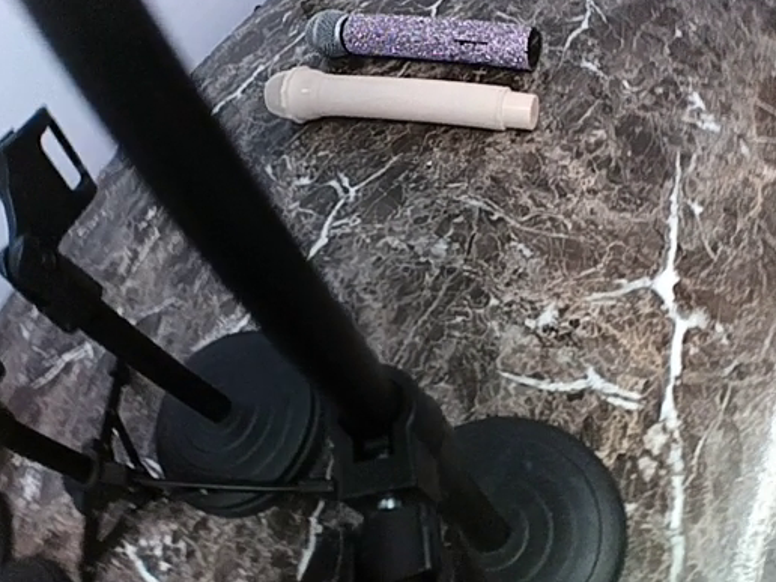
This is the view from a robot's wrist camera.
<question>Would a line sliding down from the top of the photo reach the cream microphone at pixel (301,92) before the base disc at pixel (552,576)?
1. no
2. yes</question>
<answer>2.</answer>
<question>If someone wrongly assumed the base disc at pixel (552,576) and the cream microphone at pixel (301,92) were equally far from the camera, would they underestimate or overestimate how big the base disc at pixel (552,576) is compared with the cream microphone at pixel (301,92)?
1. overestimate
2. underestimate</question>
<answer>1.</answer>
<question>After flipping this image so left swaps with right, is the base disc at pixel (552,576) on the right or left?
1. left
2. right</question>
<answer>1.</answer>
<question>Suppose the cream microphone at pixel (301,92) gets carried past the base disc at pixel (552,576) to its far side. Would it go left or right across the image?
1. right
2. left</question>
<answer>1.</answer>
